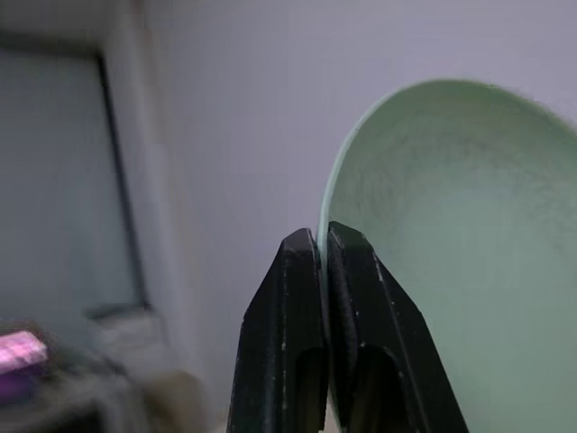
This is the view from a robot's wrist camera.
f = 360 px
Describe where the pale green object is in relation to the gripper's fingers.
The rim of the pale green object is between the gripper's two black fingers.

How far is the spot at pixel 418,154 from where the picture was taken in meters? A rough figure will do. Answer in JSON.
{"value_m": 0.14}

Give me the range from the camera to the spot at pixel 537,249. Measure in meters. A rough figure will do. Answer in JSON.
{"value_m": 0.16}

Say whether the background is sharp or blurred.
Blurred

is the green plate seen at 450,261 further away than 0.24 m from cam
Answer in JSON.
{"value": false}

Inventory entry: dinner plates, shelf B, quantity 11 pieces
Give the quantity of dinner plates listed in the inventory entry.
The entry lists 11 pieces.

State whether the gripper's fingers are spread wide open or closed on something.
Closed on something

